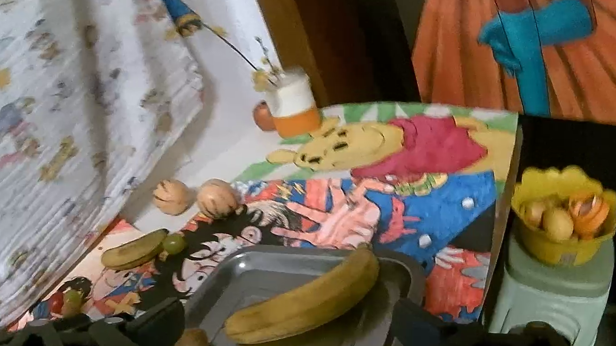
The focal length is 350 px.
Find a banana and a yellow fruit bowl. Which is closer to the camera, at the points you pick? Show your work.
Banana: at (308, 303), depth ≈ 23.4 cm
Yellow fruit bowl: at (566, 220), depth ≈ 42.2 cm
Comparison: 23.4 < 42.2
Closer: banana
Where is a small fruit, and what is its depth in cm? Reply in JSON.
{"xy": [192, 344], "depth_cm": 25.3}
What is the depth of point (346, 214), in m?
0.34
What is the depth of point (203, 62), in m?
0.57
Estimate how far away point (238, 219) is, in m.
0.42
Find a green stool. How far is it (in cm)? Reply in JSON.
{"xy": [552, 303], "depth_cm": 46.1}
